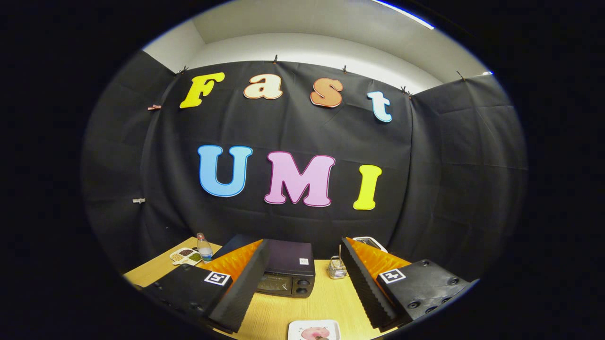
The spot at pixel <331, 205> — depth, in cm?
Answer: Close to 83.7 cm.
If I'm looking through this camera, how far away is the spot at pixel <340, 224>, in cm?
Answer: Roughly 84.8 cm.
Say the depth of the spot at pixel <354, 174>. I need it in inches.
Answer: Roughly 33.7 in from the viewpoint.
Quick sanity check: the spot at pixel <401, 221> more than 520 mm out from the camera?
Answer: Yep.
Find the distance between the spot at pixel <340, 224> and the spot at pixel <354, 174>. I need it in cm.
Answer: It's about 34.0 cm.
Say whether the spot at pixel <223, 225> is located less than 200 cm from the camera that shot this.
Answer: Yep.
